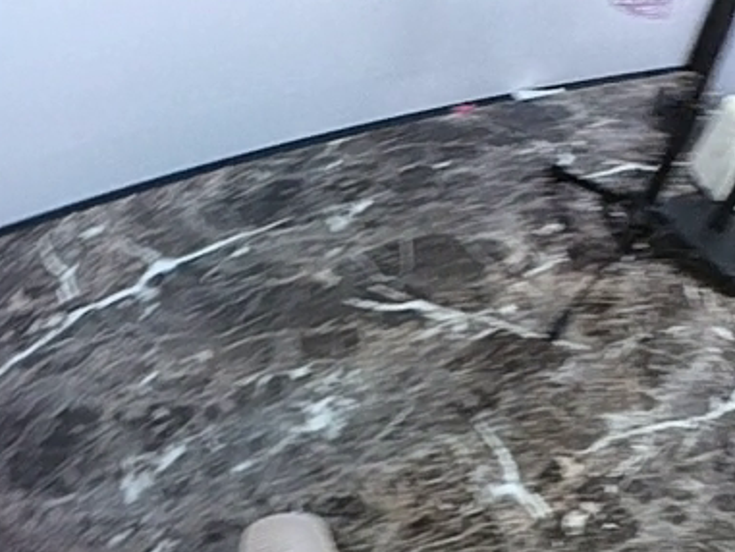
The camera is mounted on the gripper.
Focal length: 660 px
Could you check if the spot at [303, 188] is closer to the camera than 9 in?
no
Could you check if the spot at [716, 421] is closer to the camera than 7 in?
no
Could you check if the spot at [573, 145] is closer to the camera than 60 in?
yes
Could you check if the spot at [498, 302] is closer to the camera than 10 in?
no
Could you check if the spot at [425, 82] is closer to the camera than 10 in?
no
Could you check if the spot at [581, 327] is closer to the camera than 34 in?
yes
